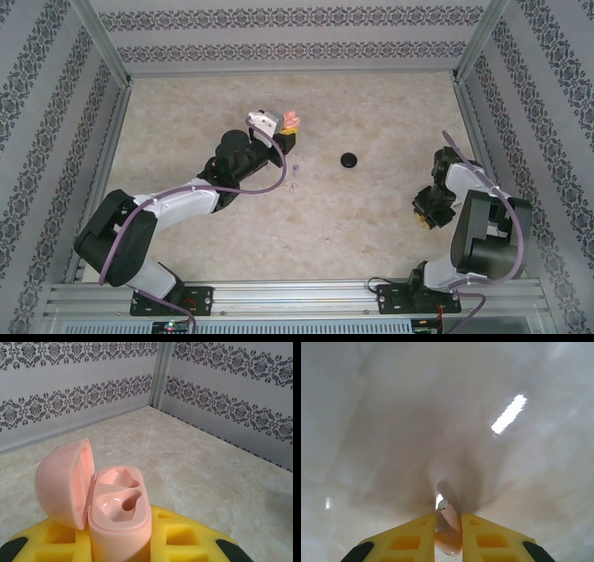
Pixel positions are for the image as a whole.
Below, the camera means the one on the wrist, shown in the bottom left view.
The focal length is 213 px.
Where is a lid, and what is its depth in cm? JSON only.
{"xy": [65, 488], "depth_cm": 6.4}
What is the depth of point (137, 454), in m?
0.512
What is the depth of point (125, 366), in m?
0.654
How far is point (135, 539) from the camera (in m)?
0.060
